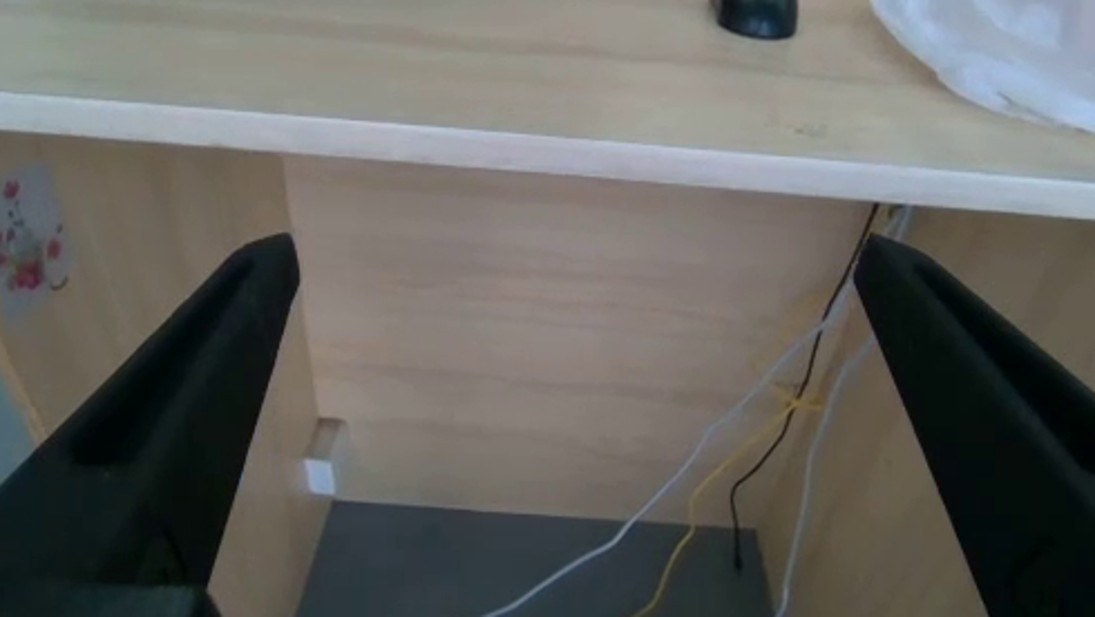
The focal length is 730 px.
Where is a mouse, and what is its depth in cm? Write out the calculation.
Pixel: (754, 5)
Edges: (711, 3), (796, 3)
Apparent size = 796 - 711 = 85 px
True size ≈ 5.2 cm
Depth = focal length · true size / apparent size = 730 · 5.2 / 85 = 44.7 cm
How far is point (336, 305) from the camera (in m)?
0.96
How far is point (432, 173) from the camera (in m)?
0.84
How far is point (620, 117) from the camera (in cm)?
35.3
